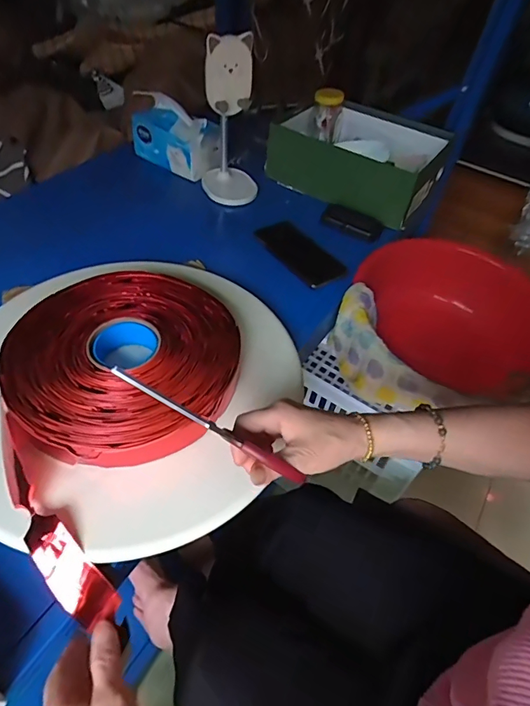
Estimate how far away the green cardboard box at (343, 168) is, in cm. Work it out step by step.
Edge pixels: (269, 126), (439, 178)
Actual size ≈ 34.7 cm
Size in the image = √((439 − 269)² + (178 − 126)²) = 178 px
Focal length ≈ 430 px
Distance = focal length × actual size ÷ size in the image = 430 × 34.7 ÷ 178 = 83.8 cm
